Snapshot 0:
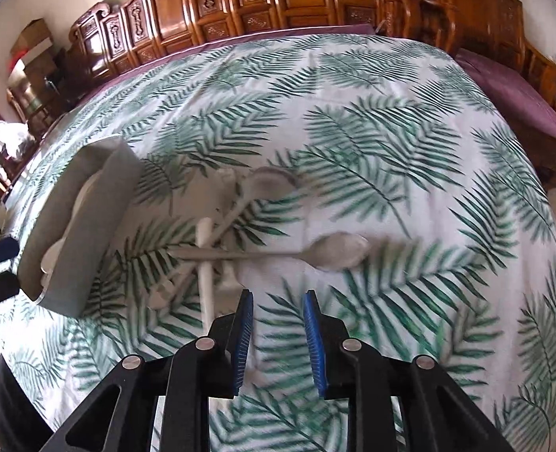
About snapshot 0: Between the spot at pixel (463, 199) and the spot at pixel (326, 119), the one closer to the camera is the spot at pixel (463, 199).
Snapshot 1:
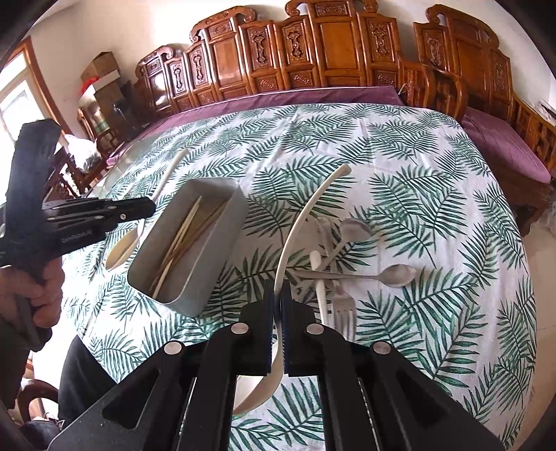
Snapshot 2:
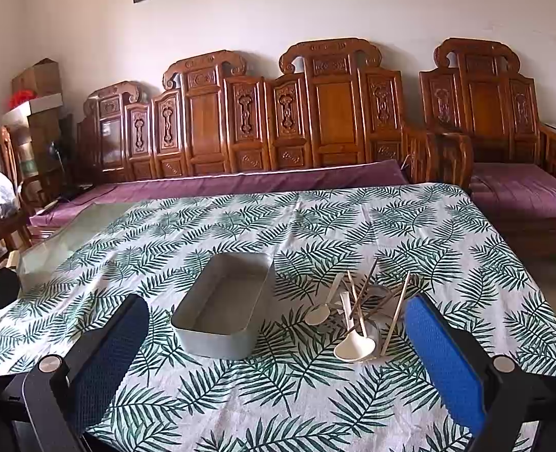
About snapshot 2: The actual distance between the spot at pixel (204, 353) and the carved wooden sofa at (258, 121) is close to one thousand three hundred fifty-nine millimetres.
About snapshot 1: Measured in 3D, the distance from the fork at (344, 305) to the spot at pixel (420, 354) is one hundred seven millimetres.
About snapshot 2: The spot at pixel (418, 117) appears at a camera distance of one thousand four hundred fifty-two millimetres.
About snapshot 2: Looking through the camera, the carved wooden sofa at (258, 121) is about one thousand five hundred seventy-one millimetres away.
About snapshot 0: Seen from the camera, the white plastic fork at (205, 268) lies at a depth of one hundred seventy-two millimetres.
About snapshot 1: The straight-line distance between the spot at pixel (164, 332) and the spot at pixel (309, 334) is two hundred fifty-four millimetres.
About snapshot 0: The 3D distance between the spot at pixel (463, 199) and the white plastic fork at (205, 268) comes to two hundred twenty-five millimetres.
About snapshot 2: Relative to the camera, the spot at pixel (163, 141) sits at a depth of one thousand seven hundred twenty-three millimetres.
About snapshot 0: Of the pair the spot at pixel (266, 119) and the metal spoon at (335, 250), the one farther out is the spot at pixel (266, 119).
